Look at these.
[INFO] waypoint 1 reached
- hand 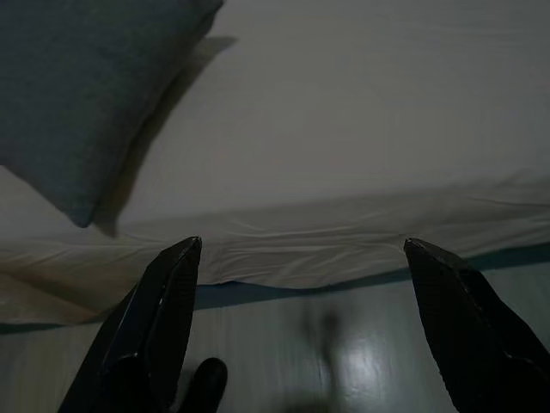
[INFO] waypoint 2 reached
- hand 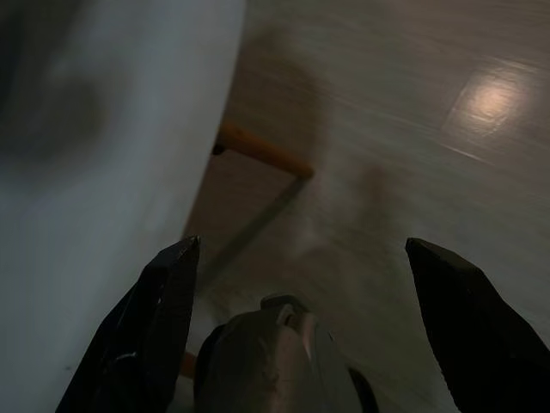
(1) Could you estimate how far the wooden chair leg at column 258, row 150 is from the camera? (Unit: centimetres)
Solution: 40.4 cm
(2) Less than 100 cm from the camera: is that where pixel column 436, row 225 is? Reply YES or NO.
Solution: YES
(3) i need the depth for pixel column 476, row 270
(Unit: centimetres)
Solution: 8.5 cm
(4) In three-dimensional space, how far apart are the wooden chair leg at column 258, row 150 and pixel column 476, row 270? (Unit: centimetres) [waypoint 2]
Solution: 33.4 cm
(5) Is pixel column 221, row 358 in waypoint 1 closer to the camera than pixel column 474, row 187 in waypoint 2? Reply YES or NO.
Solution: NO
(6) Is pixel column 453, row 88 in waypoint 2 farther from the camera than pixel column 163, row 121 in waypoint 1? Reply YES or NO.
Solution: YES
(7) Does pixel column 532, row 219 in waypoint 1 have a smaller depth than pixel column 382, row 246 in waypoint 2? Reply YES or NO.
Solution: YES
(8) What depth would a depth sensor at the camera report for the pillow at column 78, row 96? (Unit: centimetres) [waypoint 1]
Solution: 30.5 cm
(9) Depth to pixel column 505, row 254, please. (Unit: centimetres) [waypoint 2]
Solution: 45.6 cm
